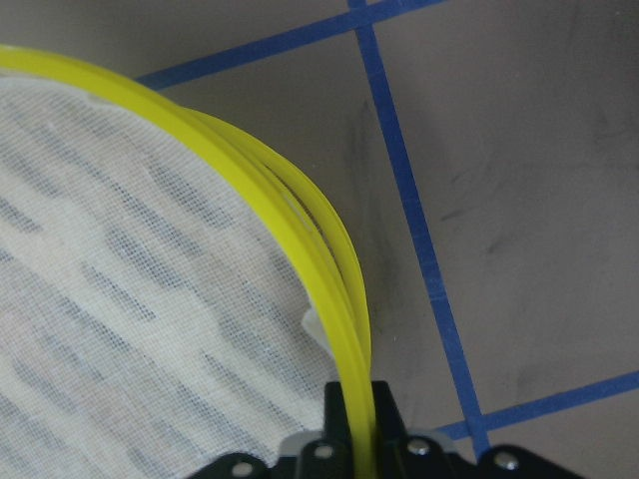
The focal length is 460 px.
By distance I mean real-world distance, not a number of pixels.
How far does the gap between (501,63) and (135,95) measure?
0.202 m

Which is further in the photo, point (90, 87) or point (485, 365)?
point (485, 365)

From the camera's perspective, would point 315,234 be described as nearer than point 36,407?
Yes

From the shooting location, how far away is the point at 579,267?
0.259 meters

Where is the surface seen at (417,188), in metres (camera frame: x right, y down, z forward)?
(0.052, -0.027, 0.258)

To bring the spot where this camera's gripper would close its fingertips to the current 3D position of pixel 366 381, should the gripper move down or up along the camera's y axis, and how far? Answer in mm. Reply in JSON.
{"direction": "up", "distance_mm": 18}

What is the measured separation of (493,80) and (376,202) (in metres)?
0.093

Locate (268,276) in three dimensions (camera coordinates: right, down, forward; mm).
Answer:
(-22, 16, 180)

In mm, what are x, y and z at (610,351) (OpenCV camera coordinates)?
(162, 66, 261)

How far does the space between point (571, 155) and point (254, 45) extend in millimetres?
186

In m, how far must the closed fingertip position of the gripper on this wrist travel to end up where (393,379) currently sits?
0.110

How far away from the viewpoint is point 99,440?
18.5 centimetres

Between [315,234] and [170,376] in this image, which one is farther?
[170,376]

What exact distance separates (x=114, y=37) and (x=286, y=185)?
13.5 centimetres

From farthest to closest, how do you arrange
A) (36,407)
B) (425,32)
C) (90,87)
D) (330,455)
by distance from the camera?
(425,32)
(36,407)
(90,87)
(330,455)

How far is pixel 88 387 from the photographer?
186 mm

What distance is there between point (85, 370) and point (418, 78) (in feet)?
0.710

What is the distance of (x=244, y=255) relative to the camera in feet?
0.593

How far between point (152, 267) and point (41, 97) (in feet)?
0.246

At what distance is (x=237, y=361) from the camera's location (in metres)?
0.189

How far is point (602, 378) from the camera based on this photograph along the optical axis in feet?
0.860

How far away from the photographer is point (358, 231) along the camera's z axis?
0.260 meters

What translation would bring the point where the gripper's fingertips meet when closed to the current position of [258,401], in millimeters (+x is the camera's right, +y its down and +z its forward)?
(-38, 7, 27)

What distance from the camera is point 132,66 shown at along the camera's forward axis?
257 millimetres

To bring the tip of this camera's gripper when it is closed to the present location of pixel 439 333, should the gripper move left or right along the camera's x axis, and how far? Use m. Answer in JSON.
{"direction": "right", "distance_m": 0.054}

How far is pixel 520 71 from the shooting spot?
0.254 m

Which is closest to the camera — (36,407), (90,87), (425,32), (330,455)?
(330,455)
